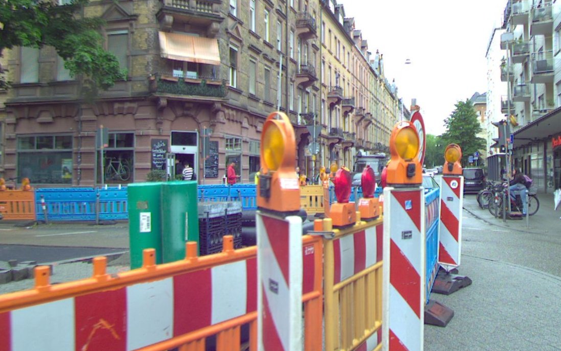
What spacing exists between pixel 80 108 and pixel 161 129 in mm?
4080

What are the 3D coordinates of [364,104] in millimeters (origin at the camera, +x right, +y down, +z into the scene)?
(11073, -8956, 65937)

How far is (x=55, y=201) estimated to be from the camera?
1632 cm

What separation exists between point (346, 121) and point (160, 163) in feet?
112

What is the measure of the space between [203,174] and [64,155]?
6426 millimetres

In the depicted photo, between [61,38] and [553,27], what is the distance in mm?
24937

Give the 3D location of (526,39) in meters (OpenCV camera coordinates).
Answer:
(17.82, -9.46, 35.38)

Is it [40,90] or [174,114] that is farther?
[40,90]

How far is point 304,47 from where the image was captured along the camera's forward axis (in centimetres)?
3753

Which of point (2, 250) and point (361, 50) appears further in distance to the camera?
point (361, 50)

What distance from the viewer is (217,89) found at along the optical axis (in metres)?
22.7

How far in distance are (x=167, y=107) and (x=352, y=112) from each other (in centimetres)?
3716

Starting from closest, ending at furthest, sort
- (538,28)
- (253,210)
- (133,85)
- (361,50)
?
(253,210) < (133,85) < (538,28) < (361,50)

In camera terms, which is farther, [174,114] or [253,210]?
[174,114]

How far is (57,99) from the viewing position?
23633 millimetres

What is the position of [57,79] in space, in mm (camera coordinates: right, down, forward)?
(-10294, -4263, 24027)

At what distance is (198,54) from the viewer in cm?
2228

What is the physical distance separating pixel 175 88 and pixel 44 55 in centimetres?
707

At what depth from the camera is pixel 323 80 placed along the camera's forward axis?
146ft

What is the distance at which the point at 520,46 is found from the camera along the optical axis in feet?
111

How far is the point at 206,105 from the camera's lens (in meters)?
23.3

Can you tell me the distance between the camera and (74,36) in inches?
679

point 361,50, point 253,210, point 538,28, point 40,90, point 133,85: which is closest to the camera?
point 253,210
